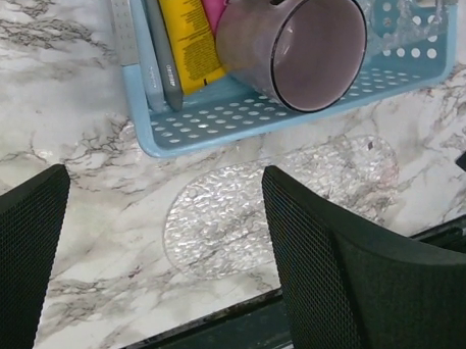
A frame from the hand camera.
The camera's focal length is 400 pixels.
### Does the basket at pixel (411, 38) lie on the left-hand or right-hand side of the gripper?
To center on the basket at pixel (411, 38), the arm must translate right.

### From fingertips to the yellow toothpaste at pixel (185, 17), what's the distance in centimeters?
The yellow toothpaste at pixel (185, 17) lies roughly 19.5cm from the fingertips.

### If the hand keeps moving straight where it points, how far until the fingertips are level with the basket at pixel (411, 38) in centimeters?
Looking down the gripper's axis, the fingertips are behind the basket at pixel (411, 38) by 18.4cm.

